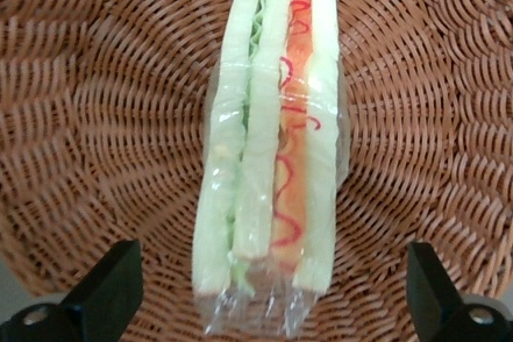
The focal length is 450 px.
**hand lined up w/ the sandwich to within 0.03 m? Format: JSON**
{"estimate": false}

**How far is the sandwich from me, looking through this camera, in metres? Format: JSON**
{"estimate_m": 0.163}

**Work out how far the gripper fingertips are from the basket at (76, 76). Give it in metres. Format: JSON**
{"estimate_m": 0.167}

